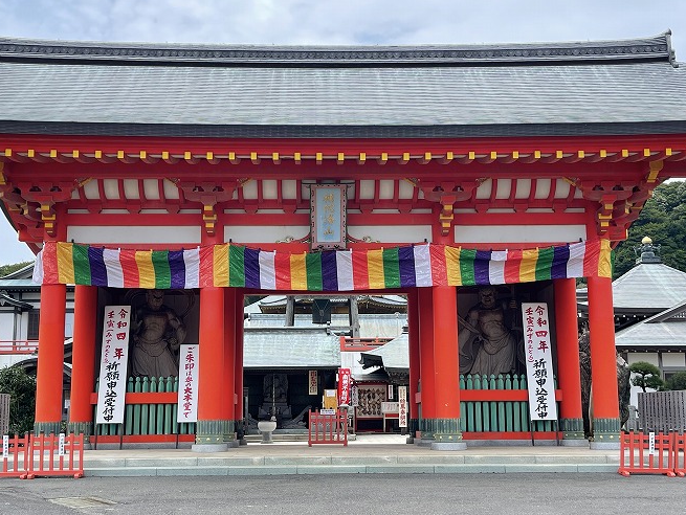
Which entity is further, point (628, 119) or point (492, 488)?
point (628, 119)

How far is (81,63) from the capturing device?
16.1 meters

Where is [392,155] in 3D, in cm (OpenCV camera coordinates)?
(78, -161, 1199)

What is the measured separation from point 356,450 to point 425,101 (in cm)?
661

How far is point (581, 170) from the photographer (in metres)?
12.9

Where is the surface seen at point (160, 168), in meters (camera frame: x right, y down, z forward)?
(-3.02, -1.48, 12.53)

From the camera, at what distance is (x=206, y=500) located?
27.2 feet

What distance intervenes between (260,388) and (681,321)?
16.5m

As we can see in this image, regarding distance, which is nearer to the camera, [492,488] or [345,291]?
[492,488]

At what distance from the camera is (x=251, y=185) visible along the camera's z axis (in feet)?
42.9

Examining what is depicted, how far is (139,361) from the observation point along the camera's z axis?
563 inches

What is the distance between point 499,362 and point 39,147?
9132 mm

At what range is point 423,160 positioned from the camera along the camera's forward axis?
12.3 m

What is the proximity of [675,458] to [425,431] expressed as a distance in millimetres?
5094

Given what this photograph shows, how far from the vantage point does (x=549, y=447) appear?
13430mm

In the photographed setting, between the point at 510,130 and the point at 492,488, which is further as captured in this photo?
the point at 510,130

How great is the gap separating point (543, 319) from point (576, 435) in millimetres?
2200

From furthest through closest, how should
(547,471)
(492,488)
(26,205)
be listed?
(26,205), (547,471), (492,488)

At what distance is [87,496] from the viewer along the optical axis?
8.76 m

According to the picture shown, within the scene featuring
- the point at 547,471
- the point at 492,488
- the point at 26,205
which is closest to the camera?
the point at 492,488

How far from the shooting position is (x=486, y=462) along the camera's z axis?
11.3m

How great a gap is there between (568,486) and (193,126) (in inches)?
294

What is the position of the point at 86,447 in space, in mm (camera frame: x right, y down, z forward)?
(-4619, 3422, 13496)
